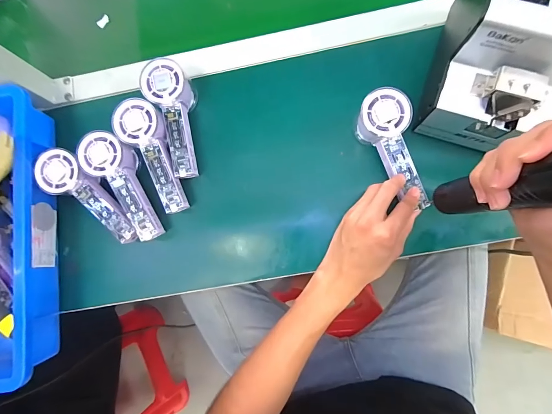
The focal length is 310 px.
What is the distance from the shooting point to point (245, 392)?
35.8cm

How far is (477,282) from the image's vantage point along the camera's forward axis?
55.3cm

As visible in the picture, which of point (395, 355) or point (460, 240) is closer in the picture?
point (460, 240)

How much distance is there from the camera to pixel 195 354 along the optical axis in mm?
1275

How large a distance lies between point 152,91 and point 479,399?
1.386 m

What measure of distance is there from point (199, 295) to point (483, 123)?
545mm

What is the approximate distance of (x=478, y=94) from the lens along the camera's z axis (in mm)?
327

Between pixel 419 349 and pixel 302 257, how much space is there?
30.2 centimetres

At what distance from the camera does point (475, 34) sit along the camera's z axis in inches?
11.27

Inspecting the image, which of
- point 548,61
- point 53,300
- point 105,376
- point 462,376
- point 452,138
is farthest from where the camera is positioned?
point 105,376

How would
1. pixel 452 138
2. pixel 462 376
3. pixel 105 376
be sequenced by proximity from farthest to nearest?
1. pixel 105 376
2. pixel 462 376
3. pixel 452 138

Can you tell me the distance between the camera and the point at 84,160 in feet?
1.267

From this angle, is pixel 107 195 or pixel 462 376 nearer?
pixel 107 195

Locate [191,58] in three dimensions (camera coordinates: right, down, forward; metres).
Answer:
(-0.130, -0.229, 0.471)

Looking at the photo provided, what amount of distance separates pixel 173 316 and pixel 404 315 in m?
0.956

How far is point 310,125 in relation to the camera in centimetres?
44.3

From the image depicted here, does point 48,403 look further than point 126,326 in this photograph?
No

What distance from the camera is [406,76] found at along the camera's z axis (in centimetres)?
42.1

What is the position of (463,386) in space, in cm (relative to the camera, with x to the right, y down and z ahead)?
(30.8, 29.6, 50.4)

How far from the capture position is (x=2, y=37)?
1.598 ft

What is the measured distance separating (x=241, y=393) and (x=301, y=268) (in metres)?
0.161

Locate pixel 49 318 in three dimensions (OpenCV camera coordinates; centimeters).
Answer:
(-29.8, 14.7, 40.8)

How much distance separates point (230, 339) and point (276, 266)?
250 millimetres
